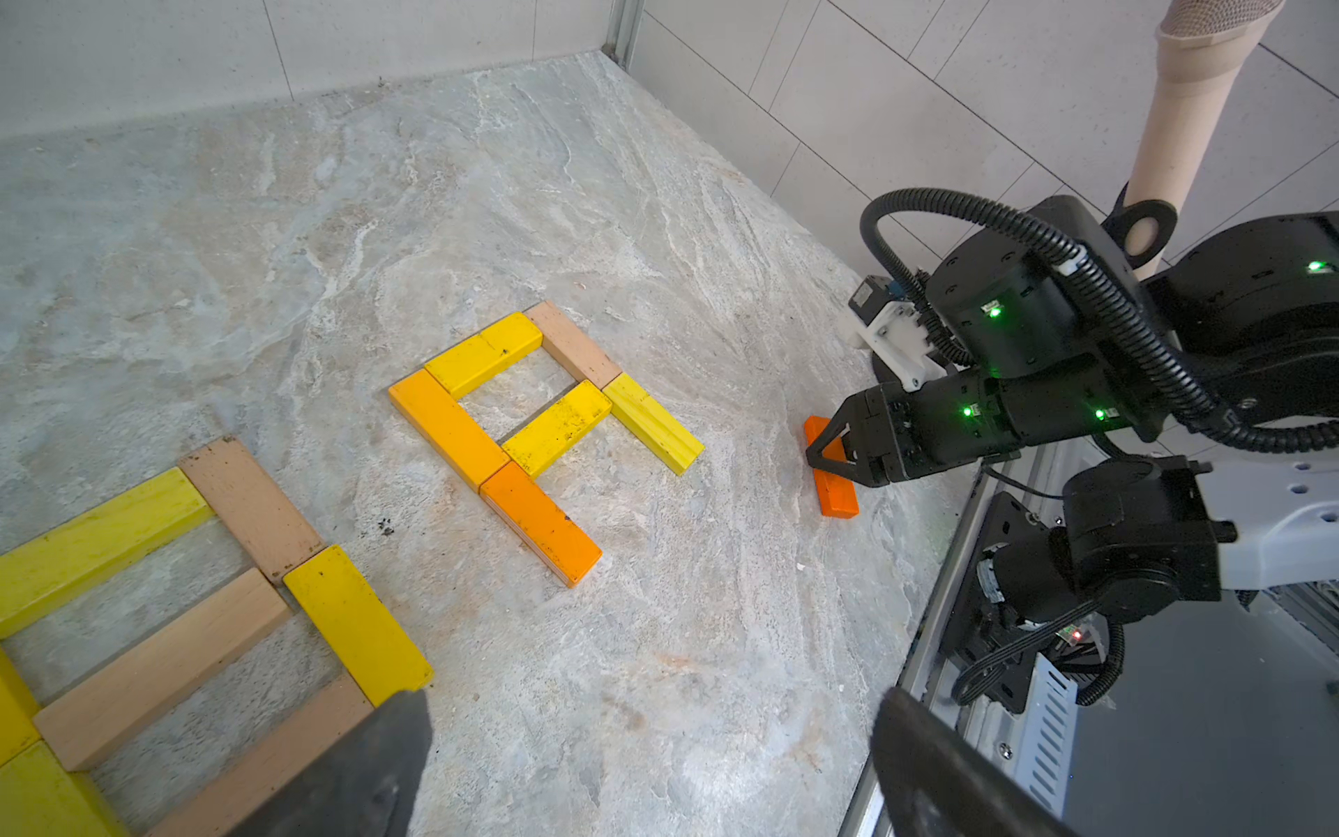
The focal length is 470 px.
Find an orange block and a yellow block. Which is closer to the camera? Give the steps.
Orange block: pixel (509, 492), depth ≈ 30.7 cm
Yellow block: pixel (360, 629), depth ≈ 24.7 cm
Depths: 24.7 < 30.7
Closer to the camera: yellow block
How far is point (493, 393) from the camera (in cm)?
35.5
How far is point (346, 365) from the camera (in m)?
0.327
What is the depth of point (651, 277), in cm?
47.0
